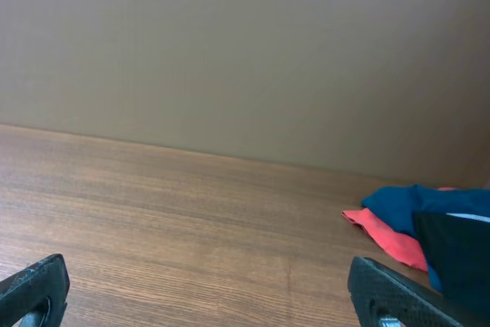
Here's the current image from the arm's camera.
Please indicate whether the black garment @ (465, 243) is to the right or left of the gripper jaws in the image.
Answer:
right
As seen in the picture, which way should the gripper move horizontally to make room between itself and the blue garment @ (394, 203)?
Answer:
left
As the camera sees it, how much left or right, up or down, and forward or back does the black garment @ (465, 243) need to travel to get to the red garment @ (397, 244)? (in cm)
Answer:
left 4.7 cm, down 1.6 cm, forward 5.3 cm
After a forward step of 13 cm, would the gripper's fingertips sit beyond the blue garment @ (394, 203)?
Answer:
no
